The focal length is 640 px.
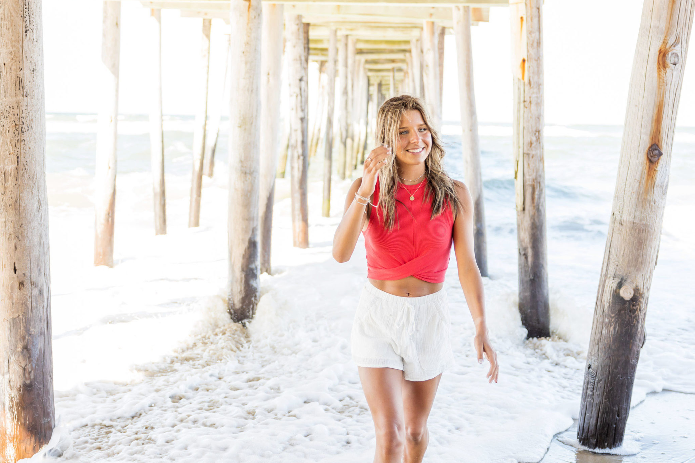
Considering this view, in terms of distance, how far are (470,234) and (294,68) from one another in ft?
21.1

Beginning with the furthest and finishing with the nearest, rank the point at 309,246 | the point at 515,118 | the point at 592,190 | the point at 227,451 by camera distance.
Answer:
the point at 592,190
the point at 309,246
the point at 515,118
the point at 227,451

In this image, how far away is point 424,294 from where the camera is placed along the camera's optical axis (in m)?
2.27

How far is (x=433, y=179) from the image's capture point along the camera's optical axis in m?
2.33

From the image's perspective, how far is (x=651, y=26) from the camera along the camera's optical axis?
9.19ft

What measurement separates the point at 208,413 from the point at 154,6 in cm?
676

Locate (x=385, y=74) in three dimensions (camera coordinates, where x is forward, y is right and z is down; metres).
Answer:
(25.49, 1.52, -6.33)

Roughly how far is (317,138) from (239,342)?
19.2 meters

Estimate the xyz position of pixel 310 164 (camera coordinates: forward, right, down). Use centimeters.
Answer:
(2443, -143, -259)

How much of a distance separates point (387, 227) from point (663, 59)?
1.56 m

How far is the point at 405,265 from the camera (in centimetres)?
224

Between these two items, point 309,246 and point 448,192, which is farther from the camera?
point 309,246

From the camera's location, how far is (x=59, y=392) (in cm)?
399

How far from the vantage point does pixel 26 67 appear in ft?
9.08

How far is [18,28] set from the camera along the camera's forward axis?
2.73 metres

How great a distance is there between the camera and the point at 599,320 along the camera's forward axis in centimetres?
311

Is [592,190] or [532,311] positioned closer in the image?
[532,311]

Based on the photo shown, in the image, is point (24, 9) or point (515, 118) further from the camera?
point (515, 118)

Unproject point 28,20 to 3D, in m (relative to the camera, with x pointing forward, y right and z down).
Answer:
(2.75, -1.37, -0.91)

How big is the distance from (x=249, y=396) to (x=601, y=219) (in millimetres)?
13652

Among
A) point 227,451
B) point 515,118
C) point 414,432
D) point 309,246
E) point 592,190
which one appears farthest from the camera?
point 592,190

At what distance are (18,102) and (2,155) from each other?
0.24 m

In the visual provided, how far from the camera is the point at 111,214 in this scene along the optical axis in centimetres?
732
